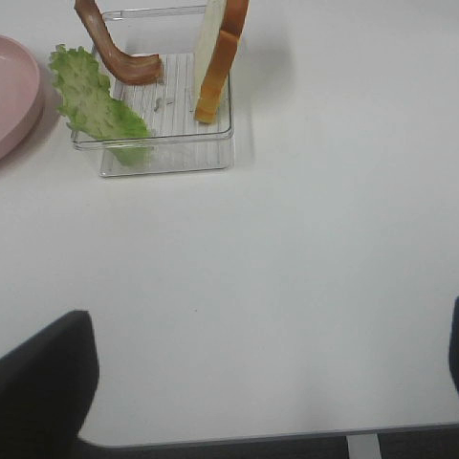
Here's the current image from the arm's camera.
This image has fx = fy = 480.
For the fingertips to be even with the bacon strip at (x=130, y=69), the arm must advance 41.0 centimeters.
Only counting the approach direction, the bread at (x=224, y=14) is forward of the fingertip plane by 30.3 centimeters.
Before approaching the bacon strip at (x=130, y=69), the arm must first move 12.9 centimeters left and 3.4 centimeters up.
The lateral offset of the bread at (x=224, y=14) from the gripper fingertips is 2.6 centimeters left.
